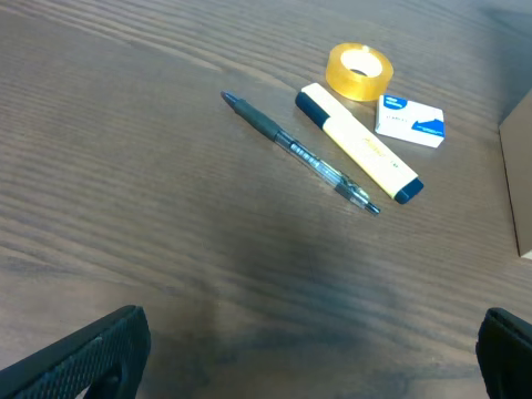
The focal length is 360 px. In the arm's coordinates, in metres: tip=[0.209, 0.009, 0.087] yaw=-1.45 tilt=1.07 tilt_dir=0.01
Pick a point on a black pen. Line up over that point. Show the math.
Black pen: at (265, 125)
Spot straight below the gripper: (266, 381)
Error right in the picture: about -0.015 m
Error up in the picture: about 0.161 m
Picture right, in the arm's axes = (cos(yaw), sin(yaw)) = (cos(-1.45), sin(-1.45)) = (0.121, -0.993)
Picture up, in the arm's axes = (-sin(yaw), cos(yaw)) = (0.993, 0.121)
Move = error right * picture right + error up * picture up = -0.015 * (0.121, -0.993) + 0.161 * (0.993, 0.121) = (0.158, 0.034) m
Goal = tip + move = (0.209, 0.009) + (0.158, 0.034) = (0.367, 0.043) m
Length of the move = sqrt(0.158^2 + 0.034^2) = 0.162 m
Already lined up (within 0.02 m)? 0.162 >= 0.02, so no
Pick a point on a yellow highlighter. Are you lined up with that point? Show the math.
Yellow highlighter: at (392, 175)
Spot straight below the gripper: (266, 381)
Error right in the picture: about 0.075 m
Error up in the picture: about 0.129 m
Picture right, in the arm's axes = (cos(yaw), sin(yaw)) = (cos(-1.45), sin(-1.45)) = (0.121, -0.993)
Picture up, in the arm's axes = (-sin(yaw), cos(yaw)) = (0.993, 0.121)
Move = error right * picture right + error up * picture up = 0.075 * (0.121, -0.993) + 0.129 * (0.993, 0.121) = (0.137, -0.059) m
Goal = tip + move = (0.209, 0.009) + (0.137, -0.059) = (0.346, -0.050) m
Length of the move = sqrt(0.137^2 + (-0.059)^2) = 0.149 m
Lined up (within 0.02 m)? 0.149 >= 0.02, so no
